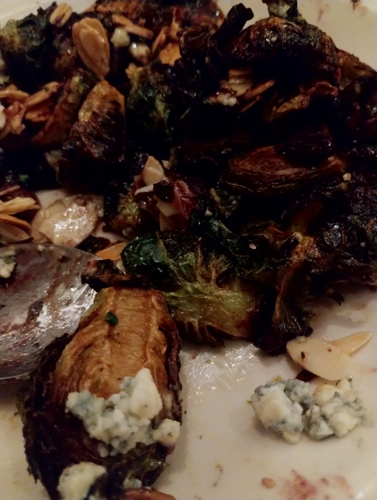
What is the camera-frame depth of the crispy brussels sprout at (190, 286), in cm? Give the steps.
Edges: (148, 233), (245, 338)
Actual size across the line of sight ≈ 4.4 cm
Size in pixels = √((245 - 148)² + (338 - 233)²) = 143 px
Focal length ≈ 400 px
Depth = focal length · actual size / size in pixels = 400 · 4.4 / 143 = 12.3 cm
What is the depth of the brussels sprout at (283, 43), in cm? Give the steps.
Edges: (230, 44), (337, 53)
Actual size across the line of sight ≈ 4.4 cm
Size in pixels = √((337 - 230)² + (53 - 44)²) = 107 px
Depth = focal length · actual size / size in pixels = 400 · 4.4 / 107 = 16.4 cm
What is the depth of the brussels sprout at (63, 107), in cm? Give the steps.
Edges: (87, 71), (43, 146)
Actual size across the line of sight ≈ 3.2 cm
Size in pixels = √((87 - 43)² + (146 - 71)²) = 87 px
Depth = focal length · actual size / size in pixels = 400 · 3.2 / 87 = 14.7 cm
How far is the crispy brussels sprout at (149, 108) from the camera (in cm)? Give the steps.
Edges: (149, 64), (151, 151)
Actual size across the line of sight ≈ 3.3 cm
Size in pixels = √((151 - 149)² + (151 - 64)²) = 87 px
Depth = focal length · actual size / size in pixels = 400 · 3.3 / 87 = 15.2 cm
